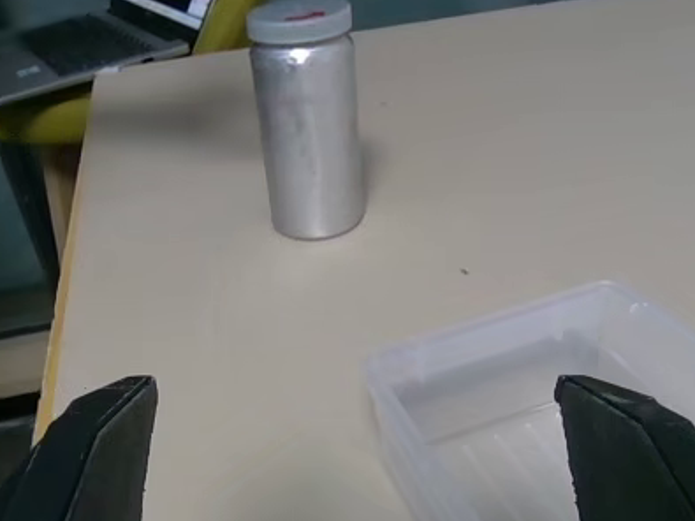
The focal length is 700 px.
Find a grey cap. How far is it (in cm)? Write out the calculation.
Position in the image: (294, 22)
Edge pixels: (247, 21), (351, 21)
Span in the image = 351 - 247 = 104 px
Real span ~ 4.9 cm
Distance from the camera = focal length * real span / span in the image = 700 * 4.9 / 104 = 33.0 cm
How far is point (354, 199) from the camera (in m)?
0.381
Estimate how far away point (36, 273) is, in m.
1.573
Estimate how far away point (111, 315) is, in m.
0.332
